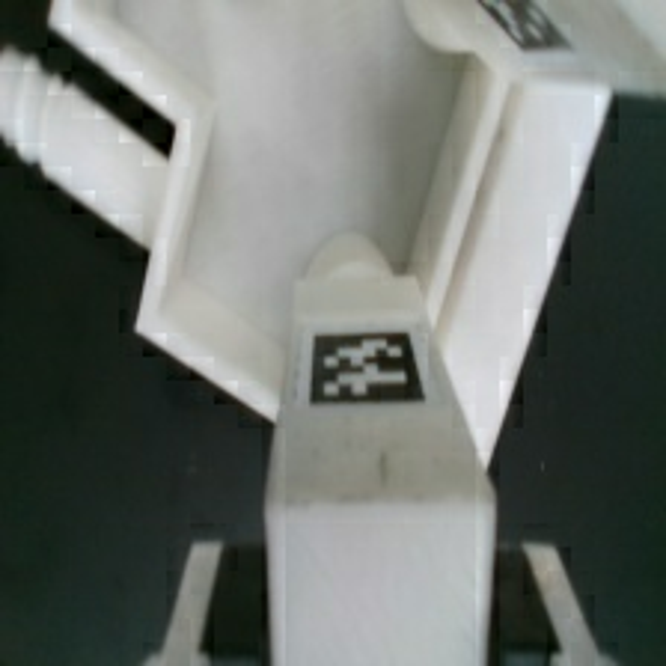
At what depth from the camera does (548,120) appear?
11.8 cm

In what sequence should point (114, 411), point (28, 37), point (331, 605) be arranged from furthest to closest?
point (114, 411), point (28, 37), point (331, 605)

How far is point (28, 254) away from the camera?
142mm

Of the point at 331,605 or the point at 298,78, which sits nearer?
the point at 331,605

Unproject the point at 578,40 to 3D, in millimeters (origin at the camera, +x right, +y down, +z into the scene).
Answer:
(36, -24, 71)

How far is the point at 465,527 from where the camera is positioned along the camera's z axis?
5.9 centimetres

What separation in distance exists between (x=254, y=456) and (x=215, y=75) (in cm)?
6.9

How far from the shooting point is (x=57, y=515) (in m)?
0.157

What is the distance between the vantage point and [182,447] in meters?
0.156

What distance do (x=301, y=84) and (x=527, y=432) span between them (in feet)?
0.330

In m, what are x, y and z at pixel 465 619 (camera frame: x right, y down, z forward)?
(0.016, 0.021, 0.061)

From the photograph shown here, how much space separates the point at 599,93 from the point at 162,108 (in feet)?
0.351

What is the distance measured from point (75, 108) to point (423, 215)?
0.321ft

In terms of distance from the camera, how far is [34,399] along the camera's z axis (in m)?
0.150

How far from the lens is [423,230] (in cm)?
14.2

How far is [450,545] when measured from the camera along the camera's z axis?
59 millimetres

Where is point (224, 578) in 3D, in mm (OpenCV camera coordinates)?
(-18, 22, 75)

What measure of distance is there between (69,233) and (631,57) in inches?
5.66

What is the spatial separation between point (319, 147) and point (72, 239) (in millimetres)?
76

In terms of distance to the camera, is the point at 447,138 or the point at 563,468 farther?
the point at 563,468

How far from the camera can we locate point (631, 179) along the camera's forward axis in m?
0.151

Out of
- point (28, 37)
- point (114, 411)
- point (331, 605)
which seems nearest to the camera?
point (331, 605)

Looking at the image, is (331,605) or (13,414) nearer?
(331,605)
